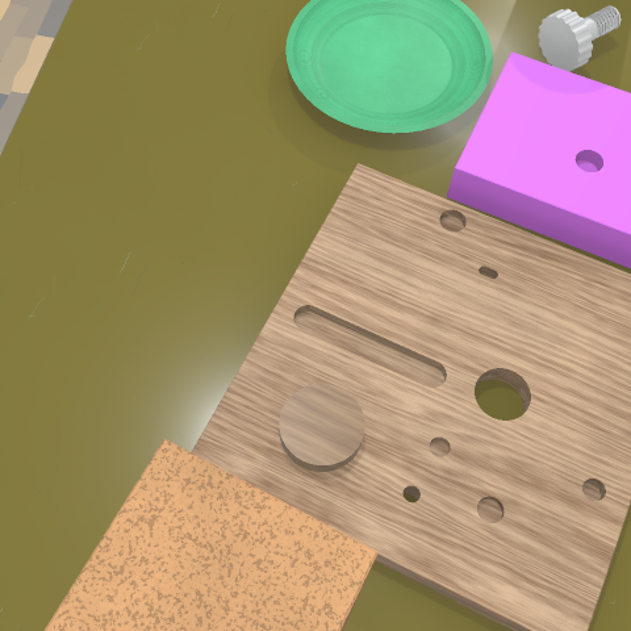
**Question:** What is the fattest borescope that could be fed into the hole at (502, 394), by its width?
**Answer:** 3 cm

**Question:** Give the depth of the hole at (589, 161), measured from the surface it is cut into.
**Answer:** 1 cm

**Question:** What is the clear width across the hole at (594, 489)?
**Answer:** 1 cm

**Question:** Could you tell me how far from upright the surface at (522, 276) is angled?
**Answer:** 90 degrees

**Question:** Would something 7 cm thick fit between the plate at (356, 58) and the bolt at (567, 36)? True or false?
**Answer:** False

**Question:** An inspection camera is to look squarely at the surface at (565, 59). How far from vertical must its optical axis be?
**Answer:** 90 degrees

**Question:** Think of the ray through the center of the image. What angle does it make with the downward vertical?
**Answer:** 27 degrees

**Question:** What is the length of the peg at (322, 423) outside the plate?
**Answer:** 1 cm

